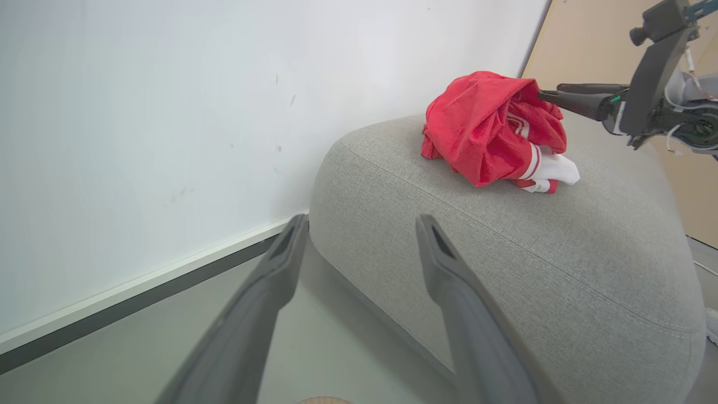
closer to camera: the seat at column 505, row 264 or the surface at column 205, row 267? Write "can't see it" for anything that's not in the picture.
The seat at column 505, row 264.
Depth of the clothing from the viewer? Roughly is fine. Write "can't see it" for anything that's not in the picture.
12 inches.
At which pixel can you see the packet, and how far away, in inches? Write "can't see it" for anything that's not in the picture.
can't see it
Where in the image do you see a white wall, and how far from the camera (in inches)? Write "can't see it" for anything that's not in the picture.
column 168, row 85, 14 inches
